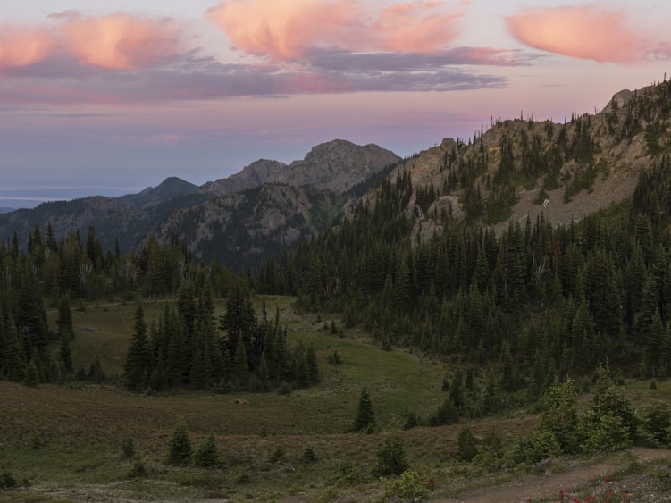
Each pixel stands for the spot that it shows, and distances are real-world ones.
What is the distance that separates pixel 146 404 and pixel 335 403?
2278cm

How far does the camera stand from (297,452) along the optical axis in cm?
4171

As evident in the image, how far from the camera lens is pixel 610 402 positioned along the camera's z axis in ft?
106

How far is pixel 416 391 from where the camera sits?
236 ft

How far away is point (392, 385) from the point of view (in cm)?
7423

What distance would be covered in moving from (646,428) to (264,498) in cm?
2334

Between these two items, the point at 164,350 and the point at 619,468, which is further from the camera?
the point at 164,350

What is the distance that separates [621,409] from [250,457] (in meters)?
26.3

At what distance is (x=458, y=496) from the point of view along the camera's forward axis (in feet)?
84.4

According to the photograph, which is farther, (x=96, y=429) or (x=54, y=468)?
(x=96, y=429)

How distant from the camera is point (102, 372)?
7752cm

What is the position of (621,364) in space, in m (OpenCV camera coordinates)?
(42.86, 17.03, 77.84)

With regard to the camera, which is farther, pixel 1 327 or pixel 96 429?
pixel 1 327

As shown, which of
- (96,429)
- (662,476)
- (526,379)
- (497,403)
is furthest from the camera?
(526,379)

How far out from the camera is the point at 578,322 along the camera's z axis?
260 feet

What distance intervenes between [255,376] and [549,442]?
52155 mm

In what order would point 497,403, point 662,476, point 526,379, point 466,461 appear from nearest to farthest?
point 662,476 → point 466,461 → point 497,403 → point 526,379

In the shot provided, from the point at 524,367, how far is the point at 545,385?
17.7 m

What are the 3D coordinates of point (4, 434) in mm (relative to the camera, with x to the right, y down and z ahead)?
(-30997, 17151, 49137)

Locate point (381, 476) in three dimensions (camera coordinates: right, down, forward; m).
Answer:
(2.72, 13.19, 30.53)

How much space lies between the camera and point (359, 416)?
52317mm

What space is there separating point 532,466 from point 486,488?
395 cm

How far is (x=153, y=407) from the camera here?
5932 centimetres
